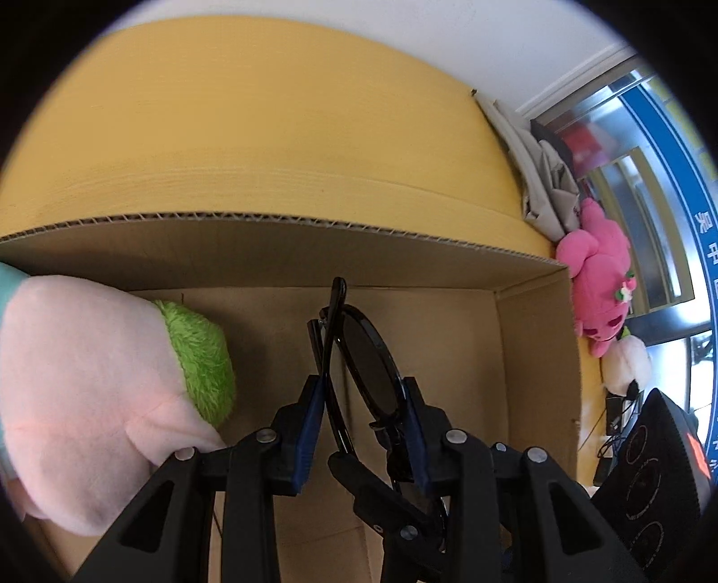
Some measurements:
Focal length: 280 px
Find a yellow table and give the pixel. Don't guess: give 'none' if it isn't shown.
[269, 125]
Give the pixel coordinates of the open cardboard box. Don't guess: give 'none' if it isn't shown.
[533, 358]
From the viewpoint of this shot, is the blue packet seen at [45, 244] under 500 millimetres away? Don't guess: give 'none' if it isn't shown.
none
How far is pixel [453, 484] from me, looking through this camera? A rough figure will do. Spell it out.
fifty-seven millimetres
